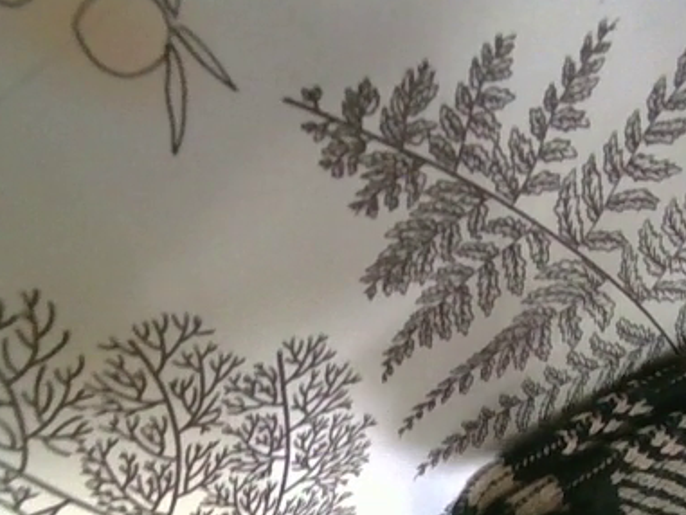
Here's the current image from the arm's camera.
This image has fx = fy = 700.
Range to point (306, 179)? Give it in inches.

The estimated depth of point (306, 179) from the camera is 2.7 inches.

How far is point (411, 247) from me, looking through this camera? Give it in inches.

The camera is separated from point (411, 247) by 3.1 inches.

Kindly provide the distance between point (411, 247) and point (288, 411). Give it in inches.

The actual distance between point (411, 247) and point (288, 411) is close to 1.0 inches.

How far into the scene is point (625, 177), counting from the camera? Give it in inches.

Measured from the camera, point (625, 177) is 3.3 inches away.

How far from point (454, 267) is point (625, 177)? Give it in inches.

The straight-line distance between point (625, 177) and point (454, 267) is 1.0 inches.

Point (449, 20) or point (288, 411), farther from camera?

Out of point (449, 20) and point (288, 411), the one further from the camera is point (288, 411).

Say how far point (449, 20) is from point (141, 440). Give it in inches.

The actual distance between point (449, 20) and point (141, 440) is close to 2.2 inches.

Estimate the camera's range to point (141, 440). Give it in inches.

Point (141, 440) appears at a camera distance of 3.1 inches.

